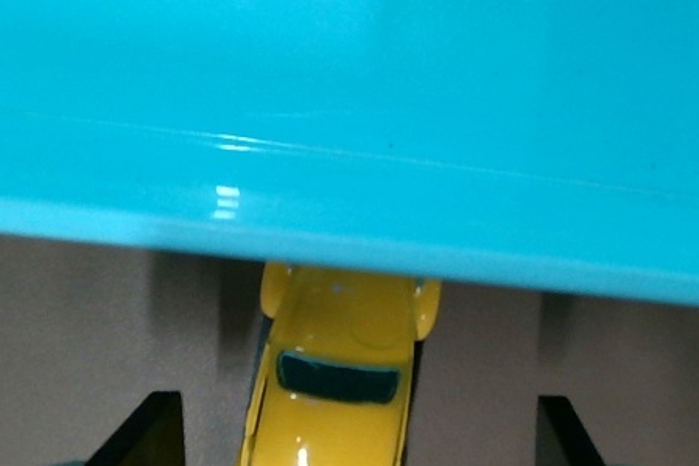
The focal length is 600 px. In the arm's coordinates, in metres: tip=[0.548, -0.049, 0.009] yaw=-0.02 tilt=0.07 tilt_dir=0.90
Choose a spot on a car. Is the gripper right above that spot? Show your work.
Car: at (326, 412)
Spot straight below the gripper: (365, 409)
Gap right in the image ≈ -0.009 m
Gap up in the image ≈ 0.006 m
Image right, in the arm's axes = (cos(yaw), sin(yaw)) = (cos(-0.02), sin(-0.02)) = (1.000, -0.020)
Image up, in the arm's axes = (-sin(yaw), cos(yaw)) = (0.020, 1.000)
Move = gap right × image right + gap up × image up = -0.009 × (1.000, -0.020) + 0.006 × (0.020, 1.000) = (-0.009, 0.006) m
New position = tip + move = (0.548, -0.049) + (-0.009, 0.006) = (0.539, -0.043) m
Distance to move = √((-0.009)² + 0.006²) = 0.011 m
Lined up (within 0.02 m)? 0.011 < 0.02, so yes
